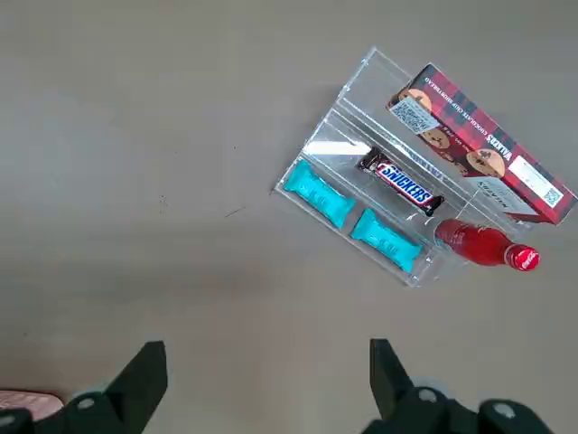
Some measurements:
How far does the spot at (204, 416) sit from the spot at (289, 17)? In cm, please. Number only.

74.6

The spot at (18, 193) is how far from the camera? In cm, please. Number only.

61.3

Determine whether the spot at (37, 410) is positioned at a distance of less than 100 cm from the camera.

Yes.

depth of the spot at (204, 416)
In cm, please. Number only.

66.8

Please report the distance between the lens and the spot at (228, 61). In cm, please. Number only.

59.8

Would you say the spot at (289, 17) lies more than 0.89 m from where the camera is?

No.

